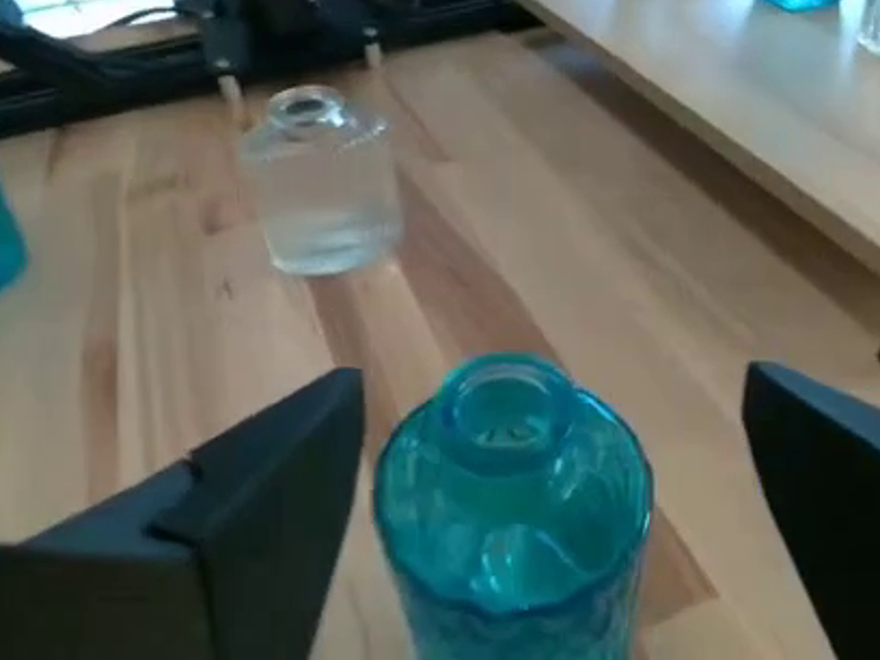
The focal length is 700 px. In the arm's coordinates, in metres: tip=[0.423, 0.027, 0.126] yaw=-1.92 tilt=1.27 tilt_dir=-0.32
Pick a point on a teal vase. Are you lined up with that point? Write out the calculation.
Teal vase: at (510, 501)
Spot straight below the gripper: (563, 544)
Offset right in the picture ~ -0.011 m
Offset up in the picture ~ 0.006 m
Picture right, in the arm's axes = (cos(yaw), sin(yaw)) = (cos(-1.92), sin(-1.92)) = (-0.342, -0.940)
Picture up, in the arm's axes = (-sin(yaw), cos(yaw)) = (0.940, -0.342)
Move = offset right * picture right + offset up * picture up = -0.011 * (-0.342, -0.940) + 0.006 * (0.940, -0.342) = (0.009, 0.008) m
Target = tip + move = (0.423, 0.027) + (0.009, 0.008) = (0.432, 0.035) m
Length of the move = sqrt(0.009**2 + 0.008**2) = 0.012 m
Lined up (within 0.02 m)? 0.012 < 0.02, so yes
